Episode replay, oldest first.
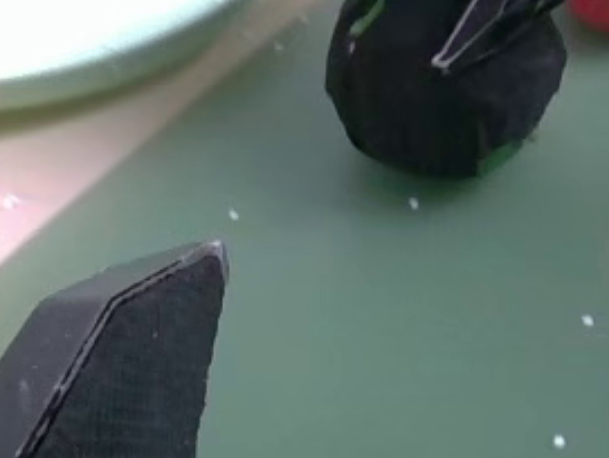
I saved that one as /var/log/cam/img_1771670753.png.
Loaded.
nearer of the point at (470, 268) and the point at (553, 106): point at (470, 268)
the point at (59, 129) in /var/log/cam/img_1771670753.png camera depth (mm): 273
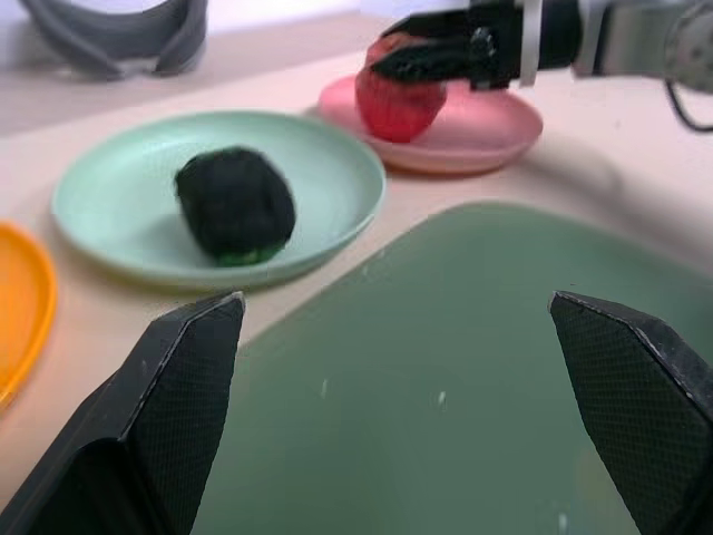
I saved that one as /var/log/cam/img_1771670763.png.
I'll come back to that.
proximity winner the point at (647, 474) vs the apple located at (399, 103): point at (647, 474)
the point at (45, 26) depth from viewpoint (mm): 405
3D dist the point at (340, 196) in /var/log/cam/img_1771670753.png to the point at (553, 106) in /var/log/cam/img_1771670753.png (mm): 74
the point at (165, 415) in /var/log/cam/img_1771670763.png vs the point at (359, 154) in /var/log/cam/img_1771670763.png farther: point at (359, 154) in /var/log/cam/img_1771670763.png
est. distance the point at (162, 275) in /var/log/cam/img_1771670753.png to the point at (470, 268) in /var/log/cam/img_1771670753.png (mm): 145
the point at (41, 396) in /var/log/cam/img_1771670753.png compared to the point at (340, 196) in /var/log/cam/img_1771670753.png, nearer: point at (41, 396) in /var/log/cam/img_1771670753.png
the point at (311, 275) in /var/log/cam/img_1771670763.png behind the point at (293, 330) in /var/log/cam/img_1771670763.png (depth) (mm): 31
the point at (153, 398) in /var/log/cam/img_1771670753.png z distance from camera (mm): 83
